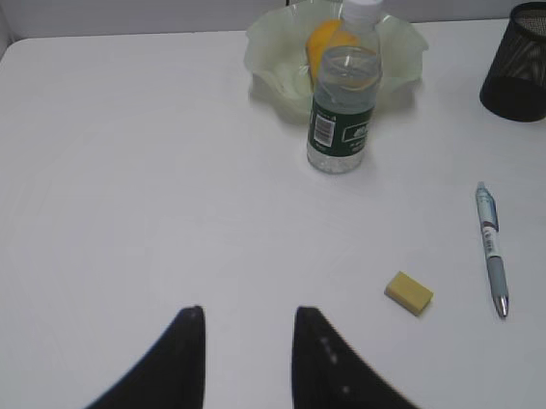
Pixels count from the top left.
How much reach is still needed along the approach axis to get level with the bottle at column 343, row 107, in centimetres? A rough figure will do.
34 centimetres
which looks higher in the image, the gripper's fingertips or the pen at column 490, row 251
the pen at column 490, row 251
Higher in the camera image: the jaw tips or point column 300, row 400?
the jaw tips
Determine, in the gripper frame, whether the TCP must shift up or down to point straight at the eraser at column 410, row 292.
down
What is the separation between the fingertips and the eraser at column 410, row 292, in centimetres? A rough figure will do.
30 centimetres
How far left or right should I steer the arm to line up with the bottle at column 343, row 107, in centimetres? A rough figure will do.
9 centimetres right
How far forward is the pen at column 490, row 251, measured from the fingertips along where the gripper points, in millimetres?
276 millimetres
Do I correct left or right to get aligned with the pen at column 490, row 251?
right
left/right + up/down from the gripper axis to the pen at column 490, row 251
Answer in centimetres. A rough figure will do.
21 centimetres right; 10 centimetres down
